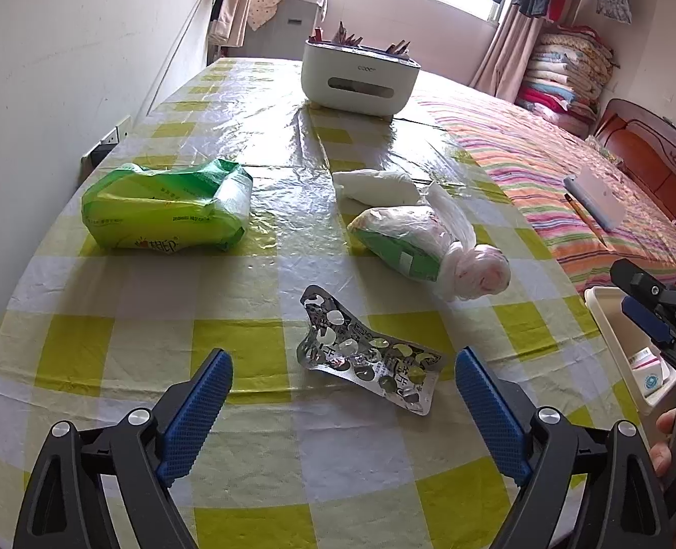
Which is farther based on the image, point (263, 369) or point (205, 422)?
point (263, 369)

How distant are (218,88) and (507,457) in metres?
0.68

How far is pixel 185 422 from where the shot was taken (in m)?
0.07

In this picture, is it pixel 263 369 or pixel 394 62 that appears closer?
pixel 263 369

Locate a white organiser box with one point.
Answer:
(359, 77)

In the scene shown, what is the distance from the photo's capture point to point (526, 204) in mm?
428

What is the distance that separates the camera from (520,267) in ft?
0.94

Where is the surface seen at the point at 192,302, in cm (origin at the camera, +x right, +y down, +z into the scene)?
(-9.5, 1.9, 18.7)

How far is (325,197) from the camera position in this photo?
0.30 m

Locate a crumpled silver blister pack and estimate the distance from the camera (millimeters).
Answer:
[369, 362], 177 millimeters

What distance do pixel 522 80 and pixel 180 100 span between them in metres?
2.89

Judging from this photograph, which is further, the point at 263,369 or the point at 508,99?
the point at 508,99

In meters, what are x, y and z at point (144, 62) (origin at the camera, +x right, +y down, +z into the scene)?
(-0.567, -0.613, 0.614)

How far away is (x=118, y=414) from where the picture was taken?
0.411 feet

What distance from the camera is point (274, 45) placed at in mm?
1579

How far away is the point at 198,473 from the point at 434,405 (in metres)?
0.14

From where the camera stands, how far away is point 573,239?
0.38m

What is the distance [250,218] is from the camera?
0.26 m

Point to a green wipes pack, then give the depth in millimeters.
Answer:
[164,205], 188 millimeters

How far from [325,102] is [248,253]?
0.38 meters

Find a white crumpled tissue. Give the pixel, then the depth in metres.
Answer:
[377, 188], 0.282 metres
